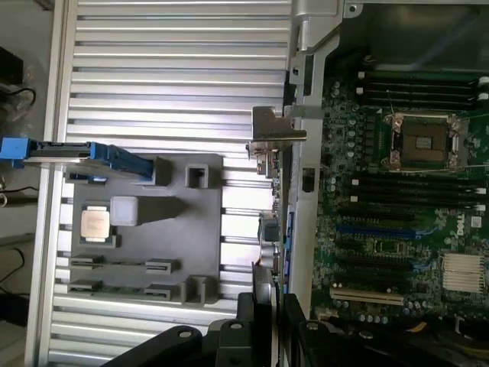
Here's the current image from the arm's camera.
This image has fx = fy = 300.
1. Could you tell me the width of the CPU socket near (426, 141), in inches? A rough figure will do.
3
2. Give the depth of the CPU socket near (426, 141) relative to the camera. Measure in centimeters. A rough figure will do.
38
